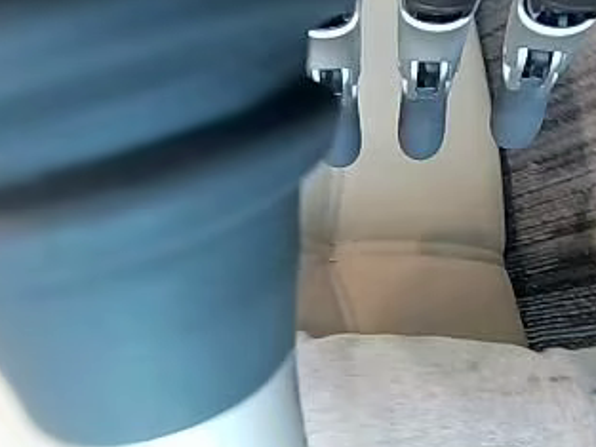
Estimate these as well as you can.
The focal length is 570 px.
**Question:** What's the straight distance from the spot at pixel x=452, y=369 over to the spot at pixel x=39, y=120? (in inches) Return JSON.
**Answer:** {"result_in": 8.5}

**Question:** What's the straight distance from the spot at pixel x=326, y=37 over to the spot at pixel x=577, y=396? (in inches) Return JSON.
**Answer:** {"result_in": 6.7}

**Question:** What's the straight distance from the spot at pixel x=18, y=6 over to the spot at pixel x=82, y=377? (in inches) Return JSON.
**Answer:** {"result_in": 1.4}

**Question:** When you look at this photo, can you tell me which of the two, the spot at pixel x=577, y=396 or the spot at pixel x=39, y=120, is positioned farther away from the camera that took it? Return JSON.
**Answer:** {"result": "spot at pixel x=577, y=396"}

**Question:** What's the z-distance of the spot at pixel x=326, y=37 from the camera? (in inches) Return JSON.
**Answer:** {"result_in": 5.5}

